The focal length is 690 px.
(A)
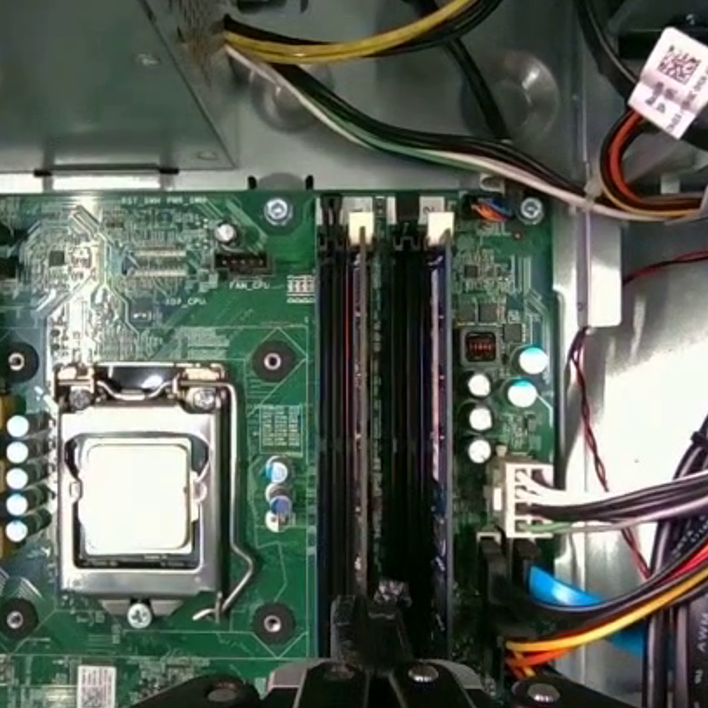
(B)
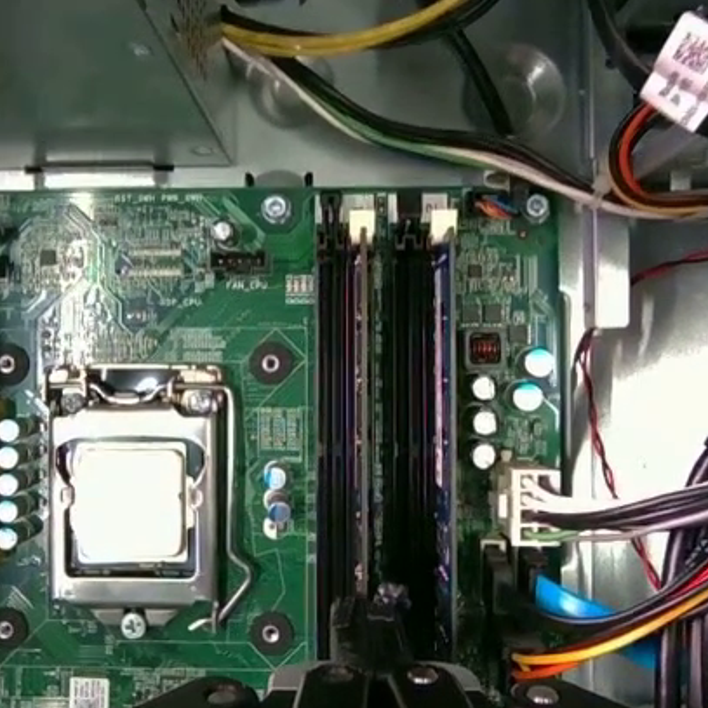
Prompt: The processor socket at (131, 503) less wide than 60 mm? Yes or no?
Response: yes

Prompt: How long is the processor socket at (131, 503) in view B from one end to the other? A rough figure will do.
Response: 66 mm

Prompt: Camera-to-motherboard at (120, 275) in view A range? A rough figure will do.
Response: 201 mm

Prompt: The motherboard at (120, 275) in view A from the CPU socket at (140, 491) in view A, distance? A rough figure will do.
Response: 62 mm

